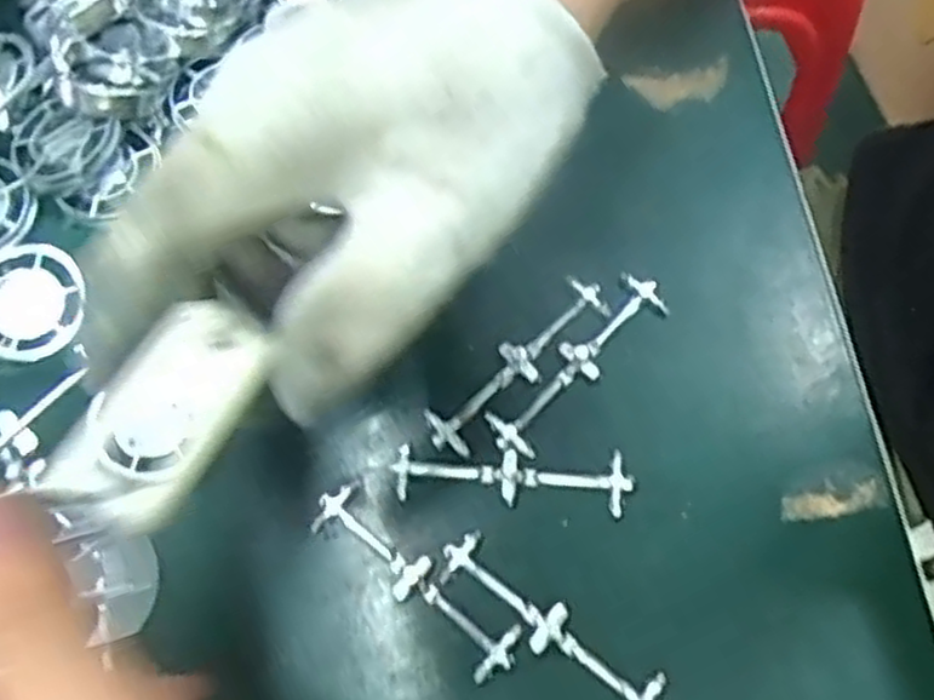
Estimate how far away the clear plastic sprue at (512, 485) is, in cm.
27.6
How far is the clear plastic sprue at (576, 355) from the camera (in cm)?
28.7
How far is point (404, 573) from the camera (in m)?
0.265
